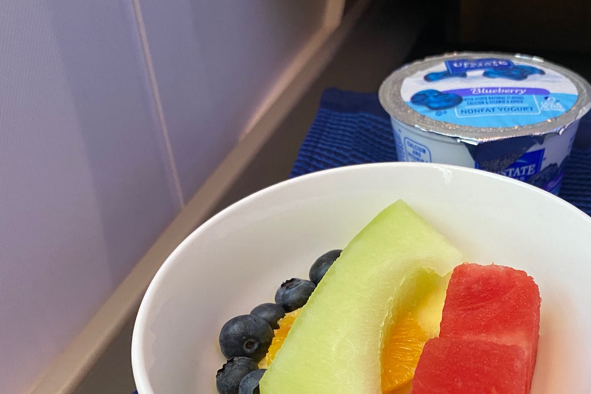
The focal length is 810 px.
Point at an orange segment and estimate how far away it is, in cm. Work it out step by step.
Location: (393, 351)
Edges: (273, 338), (419, 353)
Size in the image = √((419 − 273)² + (353 − 338)²) = 147 px
Actual size ≈ 3.9 cm
Distance = focal length × actual size / size in the image = 810 × 3.9 / 147 = 21.5 cm
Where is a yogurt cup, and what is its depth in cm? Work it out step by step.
Location: (488, 113)
Edges: (380, 101), (576, 122)
Size in the image = √((576 − 380)² + (122 − 101)²) = 197 px
Actual size ≈ 7.0 cm
Distance = focal length × actual size / size in the image = 810 × 7.0 / 197 = 28.8 cm
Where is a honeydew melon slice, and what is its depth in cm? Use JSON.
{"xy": [353, 340], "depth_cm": 20.5}
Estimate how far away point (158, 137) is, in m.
0.331
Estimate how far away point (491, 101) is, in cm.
28.7
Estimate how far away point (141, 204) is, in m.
0.327
